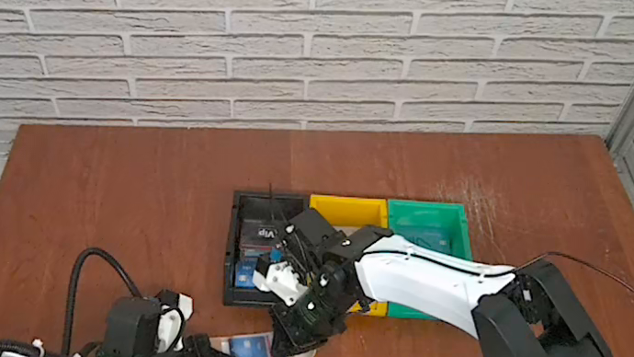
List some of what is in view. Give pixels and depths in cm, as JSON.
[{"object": "black storage bin", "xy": [255, 219], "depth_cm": 109.6}]
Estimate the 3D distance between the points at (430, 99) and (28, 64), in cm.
72.2
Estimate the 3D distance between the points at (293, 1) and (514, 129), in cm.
50.8
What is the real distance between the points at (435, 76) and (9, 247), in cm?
78.5
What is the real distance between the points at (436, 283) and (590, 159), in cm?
75.7
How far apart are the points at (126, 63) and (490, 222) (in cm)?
68.4
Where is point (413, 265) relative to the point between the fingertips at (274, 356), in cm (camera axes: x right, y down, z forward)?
14.1, -15.5, -27.8
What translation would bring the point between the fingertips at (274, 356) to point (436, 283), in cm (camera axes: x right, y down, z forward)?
15.5, -14.0, -31.4
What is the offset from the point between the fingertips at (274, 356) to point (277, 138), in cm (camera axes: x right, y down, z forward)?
0.8, -34.2, 28.7
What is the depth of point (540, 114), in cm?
125.5
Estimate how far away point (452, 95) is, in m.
1.219
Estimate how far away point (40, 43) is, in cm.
112.9
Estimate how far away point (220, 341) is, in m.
0.971
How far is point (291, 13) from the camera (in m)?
1.088
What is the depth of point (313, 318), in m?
0.855
